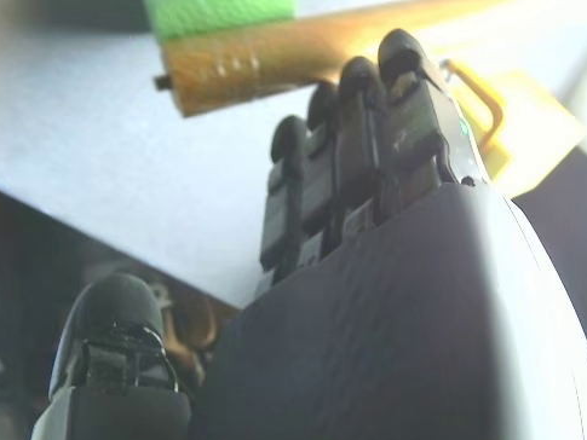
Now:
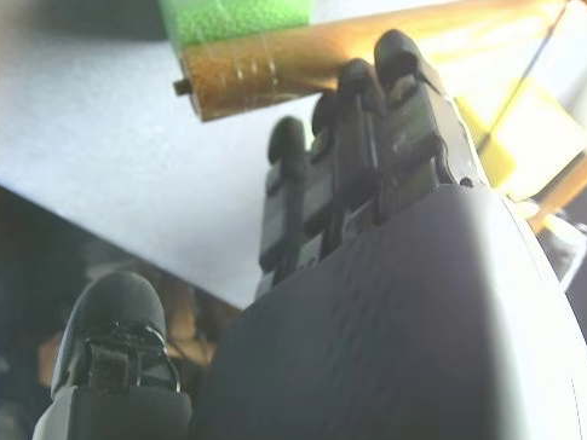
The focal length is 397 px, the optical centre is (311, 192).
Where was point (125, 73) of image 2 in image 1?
[108, 66]
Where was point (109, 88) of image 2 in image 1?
[92, 82]
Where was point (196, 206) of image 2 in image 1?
[185, 203]
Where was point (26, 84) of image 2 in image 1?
[5, 77]
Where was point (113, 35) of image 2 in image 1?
[94, 27]
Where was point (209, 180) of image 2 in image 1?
[198, 177]
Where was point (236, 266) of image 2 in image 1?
[228, 264]
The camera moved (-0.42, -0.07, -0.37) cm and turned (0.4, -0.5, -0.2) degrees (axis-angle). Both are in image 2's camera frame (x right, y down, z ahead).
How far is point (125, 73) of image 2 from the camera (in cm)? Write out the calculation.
Match in image 1: (108, 66)
Lens distortion: small
Corrected for the turn = (108, 66) rotated by (-0.4, 0.5, 0.2) degrees = (113, 69)
Shift in x = 113 - 125 = -12 px
Pixels from centre = 113 - 311 = -198 px
Depth = (focal length · move right - pixels from centre · move ahead) / shift = (397 · (-0.42) - (-198) · (-0.37)) / (-12) = (-166.74 - 73.26) / (-12) = -240 / (-12) = 20.0 cm
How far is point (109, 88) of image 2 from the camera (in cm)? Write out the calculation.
Match in image 1: (92, 82)
Lens distortion: small
Corrected for the turn = (92, 82) rotated by (-0.4, 0.5, 0.2) degrees = (97, 85)
Shift in x = 97 - 109 = -12 px
Pixels from centre = 97 - 311 = -214 px
Depth = (focal length · move right - pixels from centre · move ahead) / shift = (397 · (-0.42) - (-214) · (-0.37)) / (-12) = (-166.74 - 79.18) / (-12) = -245.92 / (-12) = 20.5 cm
